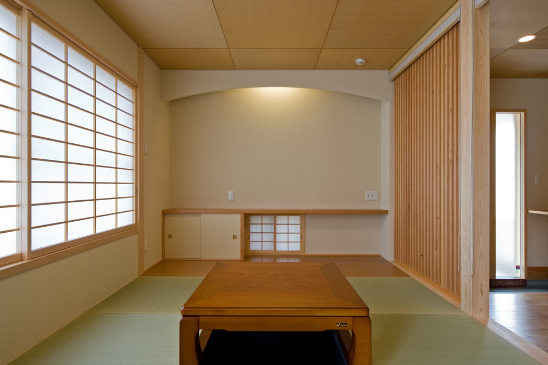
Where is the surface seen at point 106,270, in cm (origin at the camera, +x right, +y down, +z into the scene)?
(-149, 78, 276)

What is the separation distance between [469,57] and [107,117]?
3.12m

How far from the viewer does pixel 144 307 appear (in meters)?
2.52

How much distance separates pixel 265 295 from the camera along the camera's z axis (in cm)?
166

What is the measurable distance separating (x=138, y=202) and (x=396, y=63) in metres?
3.50

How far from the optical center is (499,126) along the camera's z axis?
3926mm

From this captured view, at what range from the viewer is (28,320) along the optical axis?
74.5 inches

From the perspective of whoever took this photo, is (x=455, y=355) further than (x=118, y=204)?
No

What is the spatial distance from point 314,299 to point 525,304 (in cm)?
236

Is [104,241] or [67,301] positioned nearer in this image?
[67,301]

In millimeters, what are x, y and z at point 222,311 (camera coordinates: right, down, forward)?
(-246, 614, 1479)

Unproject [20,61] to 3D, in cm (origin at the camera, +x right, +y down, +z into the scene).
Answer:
(-154, -73, 189)

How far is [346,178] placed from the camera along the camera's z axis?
4.42m

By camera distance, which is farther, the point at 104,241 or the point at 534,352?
the point at 104,241

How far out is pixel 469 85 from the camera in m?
2.40

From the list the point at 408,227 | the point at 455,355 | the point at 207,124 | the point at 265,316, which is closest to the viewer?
the point at 265,316

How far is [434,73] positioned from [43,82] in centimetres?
329

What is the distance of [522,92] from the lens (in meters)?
4.00

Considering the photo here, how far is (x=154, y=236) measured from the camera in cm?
391

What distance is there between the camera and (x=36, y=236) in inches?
79.7

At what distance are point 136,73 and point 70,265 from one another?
212 cm

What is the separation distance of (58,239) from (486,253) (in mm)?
3115

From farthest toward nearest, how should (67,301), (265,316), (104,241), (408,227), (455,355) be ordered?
(408,227) > (104,241) > (67,301) > (455,355) > (265,316)
